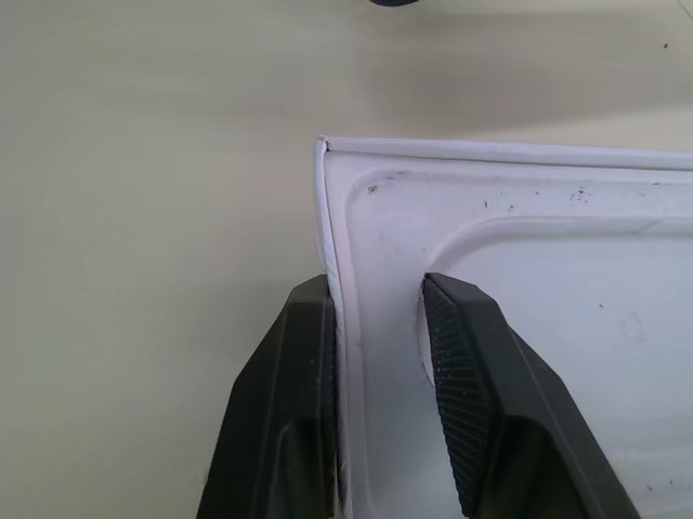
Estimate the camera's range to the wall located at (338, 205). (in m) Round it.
Maybe 0.10 m.
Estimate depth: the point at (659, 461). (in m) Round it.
About 0.10 m.
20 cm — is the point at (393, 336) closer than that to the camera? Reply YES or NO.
YES
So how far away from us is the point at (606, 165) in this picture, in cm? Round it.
The point at (606, 165) sits about 12 cm away.
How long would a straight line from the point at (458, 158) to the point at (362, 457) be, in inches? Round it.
Around 3 in.
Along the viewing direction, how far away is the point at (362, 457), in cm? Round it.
Its depth is about 8 cm.
